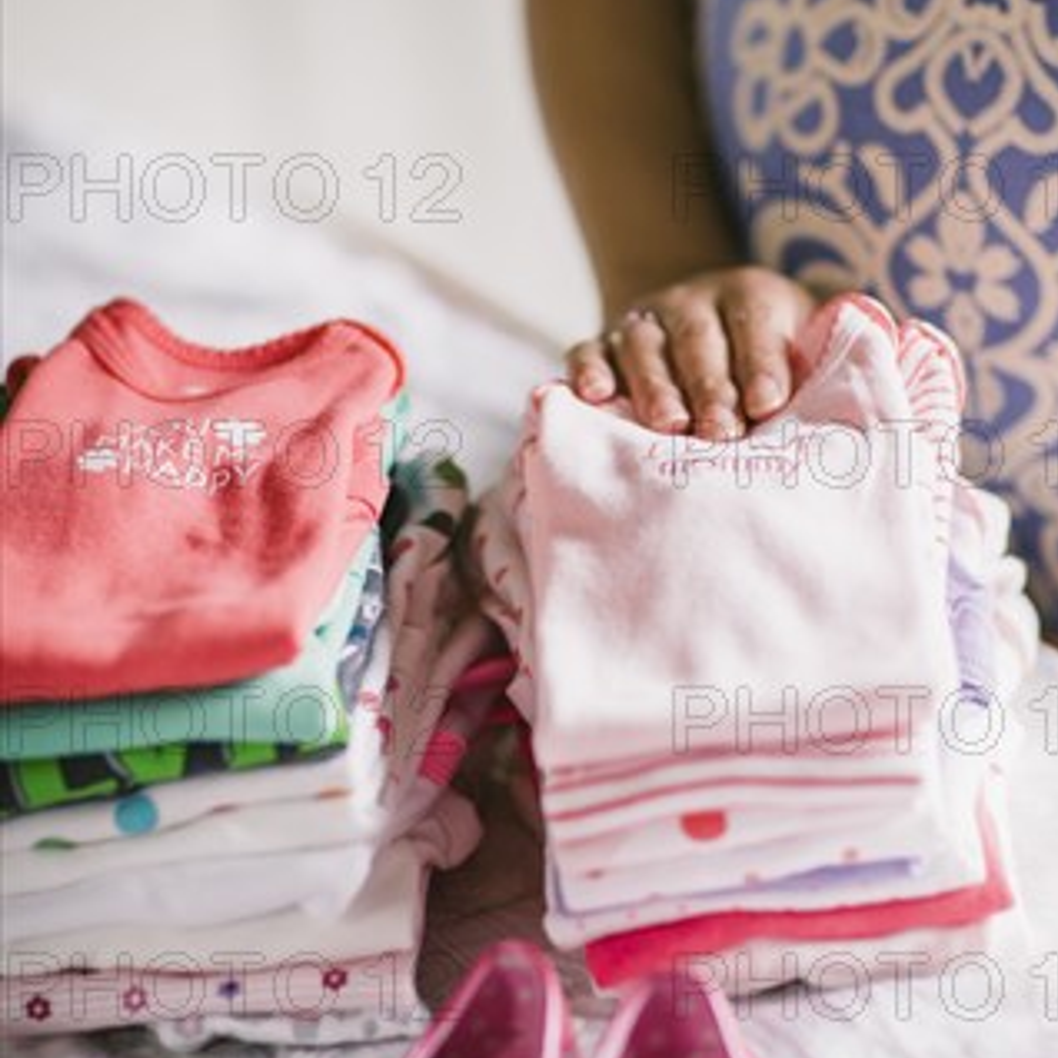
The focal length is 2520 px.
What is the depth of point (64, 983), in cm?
79.6
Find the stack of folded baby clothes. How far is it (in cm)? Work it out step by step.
Location: (766, 670)
Endpoints: (760, 983), (820, 311)
Size in the image = √((820 - 760)² + (983 - 311)²) = 675 px
Actual size ≈ 21.0 cm
Distance from the camera = focal length × actual size / size in the image = 2520 × 21.0 / 675 = 78.4 cm
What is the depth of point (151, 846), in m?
0.78
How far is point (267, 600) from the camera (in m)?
0.76
